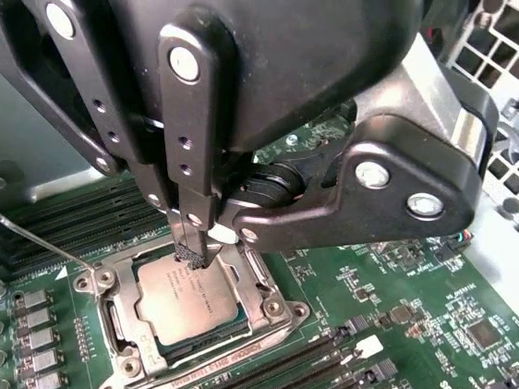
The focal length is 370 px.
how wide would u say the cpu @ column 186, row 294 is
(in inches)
1.7

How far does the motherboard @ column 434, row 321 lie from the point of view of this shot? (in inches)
6.8

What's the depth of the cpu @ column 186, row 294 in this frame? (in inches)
6.8

